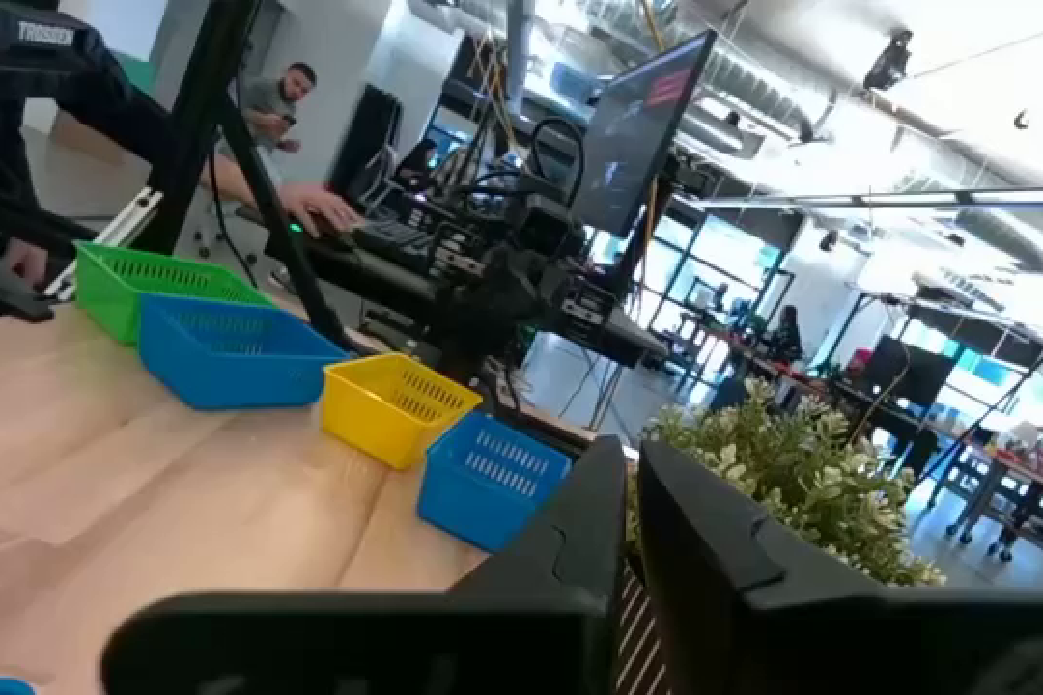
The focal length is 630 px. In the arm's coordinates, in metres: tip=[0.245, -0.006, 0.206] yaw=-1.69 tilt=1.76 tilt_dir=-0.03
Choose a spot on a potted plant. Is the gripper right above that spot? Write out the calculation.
Potted plant: pixel (789, 460)
Spot straight below the gripper: below the image
Error right in the image: about 0.115 m
Error up in the image: about 0.196 m
Image right, in the arm's axes = (cos(yaw), sin(yaw)) = (cos(-1.69), sin(-1.69)) = (-0.119, -0.993)
Image up, in the arm's axes = (-sin(yaw), cos(yaw)) = (0.993, -0.119)
Move = error right * image right + error up * image up = 0.115 * (-0.119, -0.993) + 0.196 * (0.993, -0.119) = (0.181, -0.138) m
Target = tip + move = (0.245, -0.006) + (0.181, -0.138) = (0.426, -0.144) m
Distance to move = sqrt(0.181^2 + (-0.138)^2) = 0.228 m
Lined up (within 0.02 m)? 0.228 >= 0.02, so no
